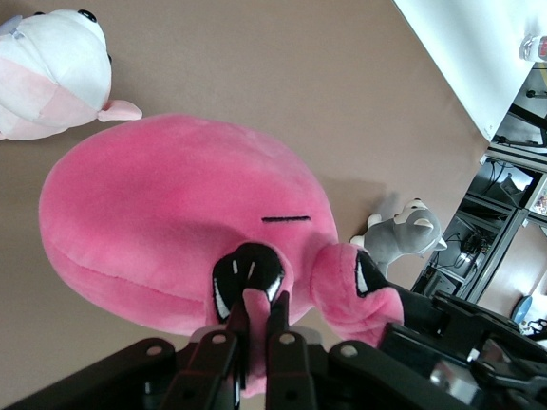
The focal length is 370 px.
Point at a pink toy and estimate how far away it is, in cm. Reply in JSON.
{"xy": [168, 211], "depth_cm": 19.0}
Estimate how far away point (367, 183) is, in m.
0.857
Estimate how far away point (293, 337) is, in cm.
11.8
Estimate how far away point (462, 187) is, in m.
1.146
